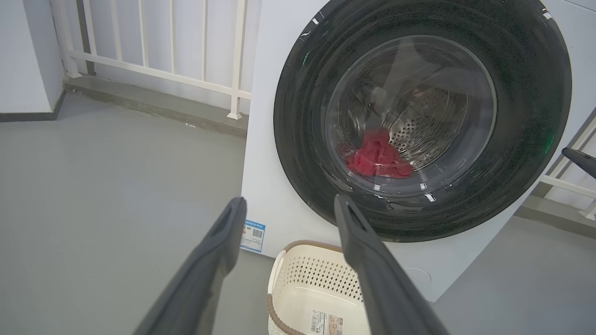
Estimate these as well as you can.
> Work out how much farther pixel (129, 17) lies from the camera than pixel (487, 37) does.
746 mm
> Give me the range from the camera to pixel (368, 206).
468 mm
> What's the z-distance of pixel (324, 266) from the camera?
563 mm
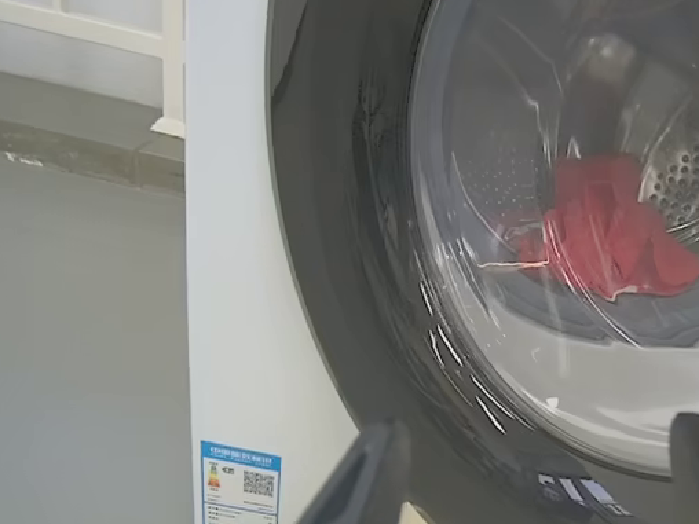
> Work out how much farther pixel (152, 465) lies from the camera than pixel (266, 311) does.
212 mm
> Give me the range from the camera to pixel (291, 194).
441 mm
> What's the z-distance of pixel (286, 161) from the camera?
435 mm
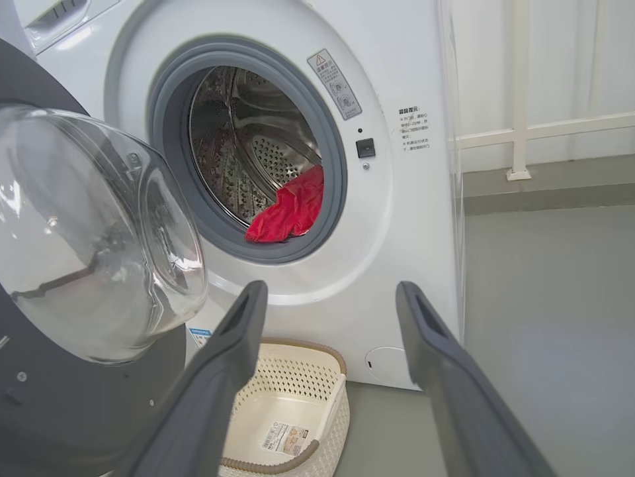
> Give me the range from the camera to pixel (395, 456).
484 mm
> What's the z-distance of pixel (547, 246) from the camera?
814 mm
